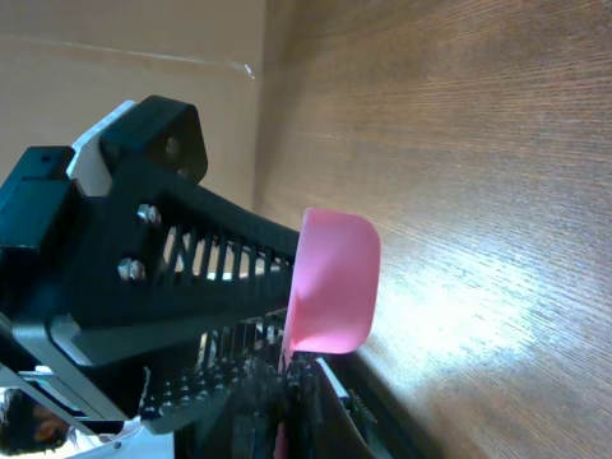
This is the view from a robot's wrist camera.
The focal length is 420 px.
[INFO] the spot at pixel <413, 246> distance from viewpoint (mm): 323
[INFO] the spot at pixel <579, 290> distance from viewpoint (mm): 198
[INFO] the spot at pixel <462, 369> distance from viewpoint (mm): 272
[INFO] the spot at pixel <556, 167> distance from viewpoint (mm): 210
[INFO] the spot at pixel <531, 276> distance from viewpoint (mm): 223
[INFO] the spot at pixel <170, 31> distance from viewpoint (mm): 716
